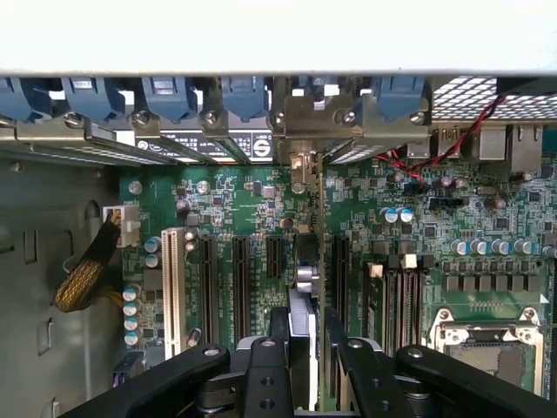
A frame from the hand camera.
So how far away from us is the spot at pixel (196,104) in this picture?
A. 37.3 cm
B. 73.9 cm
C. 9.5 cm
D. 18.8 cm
C
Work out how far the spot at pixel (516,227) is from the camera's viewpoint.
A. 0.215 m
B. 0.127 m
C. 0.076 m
A
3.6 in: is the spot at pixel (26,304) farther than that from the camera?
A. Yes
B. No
A
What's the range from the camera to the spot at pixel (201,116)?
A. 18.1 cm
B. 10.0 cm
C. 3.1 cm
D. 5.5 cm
B
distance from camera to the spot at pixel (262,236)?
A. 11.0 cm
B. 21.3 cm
B
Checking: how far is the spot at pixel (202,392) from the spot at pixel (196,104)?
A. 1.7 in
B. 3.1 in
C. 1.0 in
B
